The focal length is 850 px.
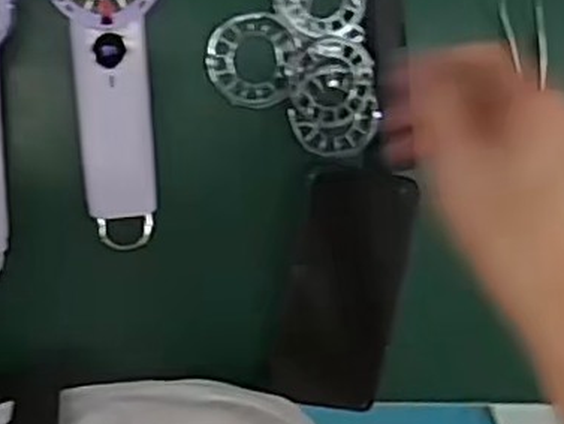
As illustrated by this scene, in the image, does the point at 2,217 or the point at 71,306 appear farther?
the point at 71,306

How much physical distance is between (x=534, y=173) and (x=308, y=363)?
0.517 m

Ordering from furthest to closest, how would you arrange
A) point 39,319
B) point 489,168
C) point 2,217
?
point 39,319 > point 2,217 > point 489,168

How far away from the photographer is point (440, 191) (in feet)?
1.246

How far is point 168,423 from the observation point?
1.272ft

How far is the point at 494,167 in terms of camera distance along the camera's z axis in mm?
367

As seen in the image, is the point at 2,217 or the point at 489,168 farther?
the point at 2,217

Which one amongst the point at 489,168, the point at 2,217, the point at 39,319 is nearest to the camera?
the point at 489,168

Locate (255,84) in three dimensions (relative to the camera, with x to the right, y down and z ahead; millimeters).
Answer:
(-18, -80, 536)

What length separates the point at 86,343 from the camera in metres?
0.568

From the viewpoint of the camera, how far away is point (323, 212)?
0.831 m

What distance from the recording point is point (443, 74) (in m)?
0.389

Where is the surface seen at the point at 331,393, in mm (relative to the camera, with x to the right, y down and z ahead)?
(48, 180, 844)

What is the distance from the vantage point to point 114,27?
0.473 meters

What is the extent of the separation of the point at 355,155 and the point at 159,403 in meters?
0.221

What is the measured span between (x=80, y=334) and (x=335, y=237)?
1.083ft

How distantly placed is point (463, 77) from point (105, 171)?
0.733 ft

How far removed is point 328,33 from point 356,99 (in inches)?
1.78

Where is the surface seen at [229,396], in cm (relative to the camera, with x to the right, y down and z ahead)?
(-2.7, 9.3, 42.8)

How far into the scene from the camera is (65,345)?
1.847 ft

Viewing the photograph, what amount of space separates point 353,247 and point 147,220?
1.165 ft

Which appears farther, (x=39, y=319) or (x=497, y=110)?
(x=39, y=319)

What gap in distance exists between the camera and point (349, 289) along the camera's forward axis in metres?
0.841
